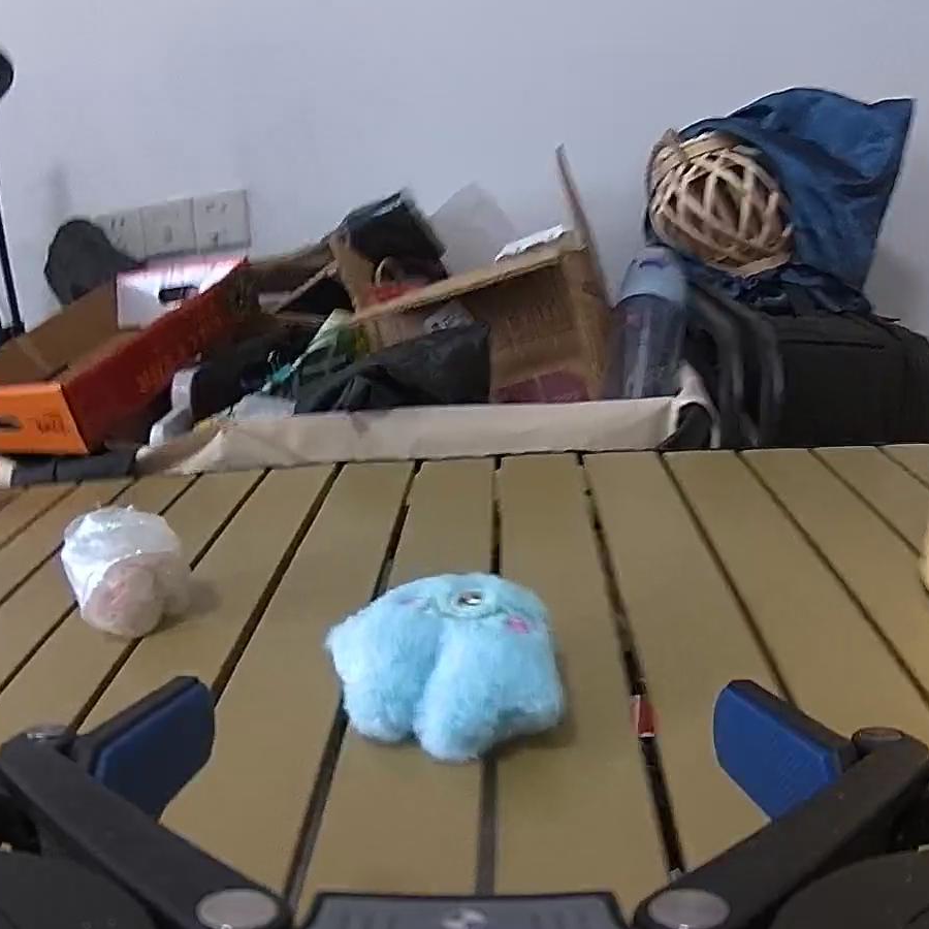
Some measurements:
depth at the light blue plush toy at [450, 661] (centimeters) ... 27.8
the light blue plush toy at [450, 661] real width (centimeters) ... 8.2
